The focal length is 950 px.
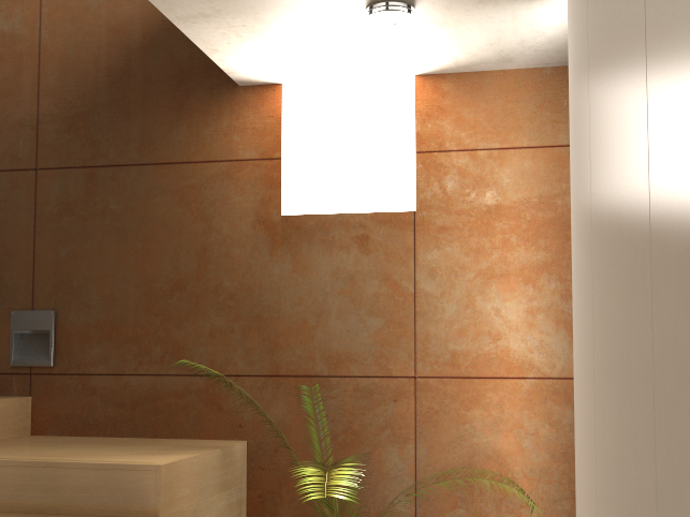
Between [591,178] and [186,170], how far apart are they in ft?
9.79

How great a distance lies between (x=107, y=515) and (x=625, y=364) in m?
2.53

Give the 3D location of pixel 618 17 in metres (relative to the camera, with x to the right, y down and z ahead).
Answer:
(0.31, -0.28, 1.11)

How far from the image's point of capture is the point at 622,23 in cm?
106

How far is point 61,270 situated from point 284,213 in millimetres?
1093

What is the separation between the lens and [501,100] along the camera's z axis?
4111mm

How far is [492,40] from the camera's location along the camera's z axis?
375 centimetres

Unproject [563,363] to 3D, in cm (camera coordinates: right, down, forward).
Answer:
(90, 43, 395)

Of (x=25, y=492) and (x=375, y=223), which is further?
(x=375, y=223)

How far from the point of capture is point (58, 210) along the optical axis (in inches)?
175

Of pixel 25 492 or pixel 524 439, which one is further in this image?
pixel 524 439

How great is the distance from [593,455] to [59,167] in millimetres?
3434

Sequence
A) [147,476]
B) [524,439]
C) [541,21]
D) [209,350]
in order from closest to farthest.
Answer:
[147,476], [541,21], [524,439], [209,350]

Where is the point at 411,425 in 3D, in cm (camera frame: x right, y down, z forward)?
(28, 71, 404)

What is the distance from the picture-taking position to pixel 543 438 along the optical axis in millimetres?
3930

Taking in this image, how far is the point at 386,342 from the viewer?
4.09 meters

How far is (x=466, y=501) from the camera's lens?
13.0ft

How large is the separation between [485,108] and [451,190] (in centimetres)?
38

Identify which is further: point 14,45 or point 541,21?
point 14,45

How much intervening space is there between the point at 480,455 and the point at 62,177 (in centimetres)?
230

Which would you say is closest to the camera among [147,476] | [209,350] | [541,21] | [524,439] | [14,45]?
[147,476]

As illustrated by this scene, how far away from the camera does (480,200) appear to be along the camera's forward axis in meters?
4.08

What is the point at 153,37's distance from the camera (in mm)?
4451
